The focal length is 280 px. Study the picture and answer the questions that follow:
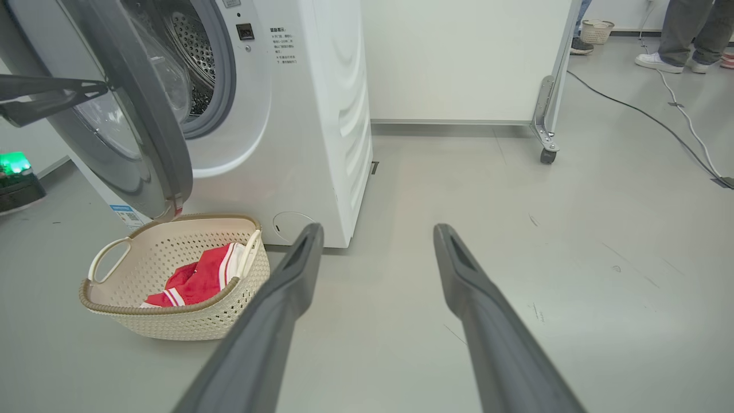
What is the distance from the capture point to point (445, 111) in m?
0.96

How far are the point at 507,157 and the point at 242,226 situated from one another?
31.63 inches

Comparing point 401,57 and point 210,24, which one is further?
point 401,57

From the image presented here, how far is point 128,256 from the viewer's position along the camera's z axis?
1.804ft

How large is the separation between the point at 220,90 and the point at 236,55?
0.06 m

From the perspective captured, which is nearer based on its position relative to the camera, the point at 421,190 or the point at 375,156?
the point at 421,190

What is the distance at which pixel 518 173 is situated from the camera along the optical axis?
818 mm

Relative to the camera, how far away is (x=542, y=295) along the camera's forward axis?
0.52 m

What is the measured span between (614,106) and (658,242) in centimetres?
78.8

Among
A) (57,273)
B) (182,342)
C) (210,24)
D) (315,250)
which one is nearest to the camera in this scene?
(315,250)

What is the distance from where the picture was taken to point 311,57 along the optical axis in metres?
0.39

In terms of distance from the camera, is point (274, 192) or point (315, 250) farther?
point (274, 192)

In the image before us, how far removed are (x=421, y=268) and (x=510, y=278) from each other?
17.5 cm

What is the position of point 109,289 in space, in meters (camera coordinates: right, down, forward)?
(-0.467, 0.112, 0.499)

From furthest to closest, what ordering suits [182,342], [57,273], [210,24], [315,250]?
[57,273] → [182,342] → [210,24] → [315,250]

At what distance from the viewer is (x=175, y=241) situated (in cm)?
61.1

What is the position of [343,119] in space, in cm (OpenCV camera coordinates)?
(-4.5, -22.2, 57.2)

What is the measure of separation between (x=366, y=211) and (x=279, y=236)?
24.6 centimetres

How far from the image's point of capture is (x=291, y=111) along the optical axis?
0.44 meters

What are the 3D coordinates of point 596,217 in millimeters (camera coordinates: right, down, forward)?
(539, -27, 642)

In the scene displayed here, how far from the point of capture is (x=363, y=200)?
32.30 inches

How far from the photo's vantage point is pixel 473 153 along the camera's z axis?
37.35 inches

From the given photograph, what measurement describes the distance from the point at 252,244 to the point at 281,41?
323 millimetres
